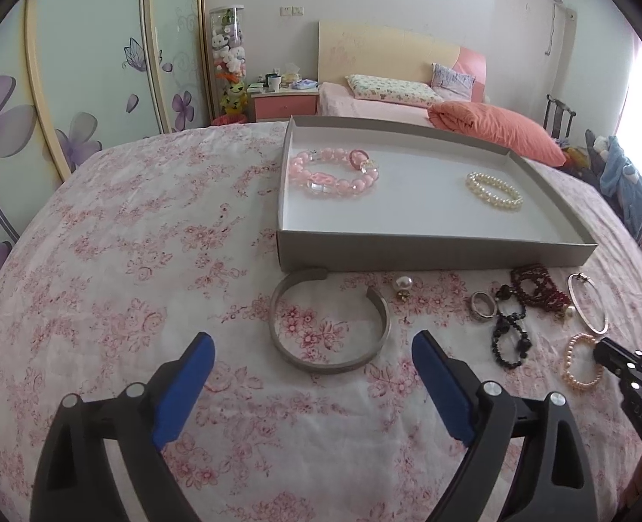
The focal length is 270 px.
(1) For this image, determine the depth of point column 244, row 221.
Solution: 197 mm
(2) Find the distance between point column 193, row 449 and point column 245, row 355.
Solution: 59 mm
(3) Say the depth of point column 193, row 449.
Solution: 91 mm
